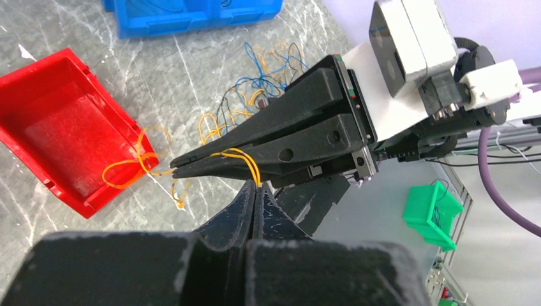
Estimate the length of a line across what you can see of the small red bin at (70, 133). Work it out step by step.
True size ≈ 12.1 cm
Edges: (27, 166), (105, 90)
Size in pixels = √((105 − 27)² + (166 − 90)²) = 109 px
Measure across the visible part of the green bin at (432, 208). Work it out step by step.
True size ≈ 13.4 cm
Edges: (419, 233), (452, 196)
Size in pixels = √((452 − 419)² + (233 − 196)²) = 50 px
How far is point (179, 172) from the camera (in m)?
0.187
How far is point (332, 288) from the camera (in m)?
0.030
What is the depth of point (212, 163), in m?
0.182
